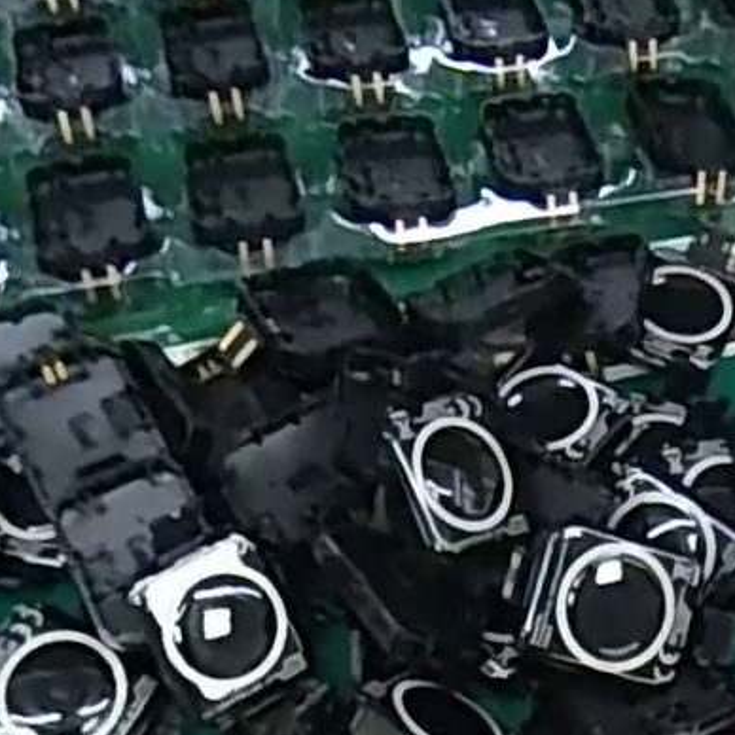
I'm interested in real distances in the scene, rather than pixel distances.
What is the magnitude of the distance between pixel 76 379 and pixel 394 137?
134mm

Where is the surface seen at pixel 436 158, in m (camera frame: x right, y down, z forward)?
(0.022, -0.064, 0.391)

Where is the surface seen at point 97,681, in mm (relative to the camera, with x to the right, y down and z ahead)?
(-63, 73, 291)

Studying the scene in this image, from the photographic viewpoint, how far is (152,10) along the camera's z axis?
0.437 meters

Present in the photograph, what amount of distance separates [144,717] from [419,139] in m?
0.199

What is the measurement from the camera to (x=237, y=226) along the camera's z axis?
376 mm

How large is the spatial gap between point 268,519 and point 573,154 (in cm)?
16.3

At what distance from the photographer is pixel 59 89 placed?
1.355ft

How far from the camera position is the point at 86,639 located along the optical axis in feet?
0.951

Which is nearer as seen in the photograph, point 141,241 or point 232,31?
point 141,241

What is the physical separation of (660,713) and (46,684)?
141mm

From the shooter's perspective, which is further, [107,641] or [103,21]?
[103,21]

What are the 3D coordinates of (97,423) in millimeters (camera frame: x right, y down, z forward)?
(-68, 14, 321)

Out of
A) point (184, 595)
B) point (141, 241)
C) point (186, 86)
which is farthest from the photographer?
point (186, 86)

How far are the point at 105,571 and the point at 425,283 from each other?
12.4 cm

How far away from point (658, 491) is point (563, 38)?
7.36 inches

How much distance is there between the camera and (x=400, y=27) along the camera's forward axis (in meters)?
0.428

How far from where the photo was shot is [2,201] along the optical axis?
0.383 m

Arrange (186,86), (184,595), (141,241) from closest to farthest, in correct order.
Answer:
(184,595) → (141,241) → (186,86)

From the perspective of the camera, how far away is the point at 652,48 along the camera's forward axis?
42.5 centimetres

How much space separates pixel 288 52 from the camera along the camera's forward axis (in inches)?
16.56

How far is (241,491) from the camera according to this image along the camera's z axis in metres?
0.305

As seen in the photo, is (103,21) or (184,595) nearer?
(184,595)
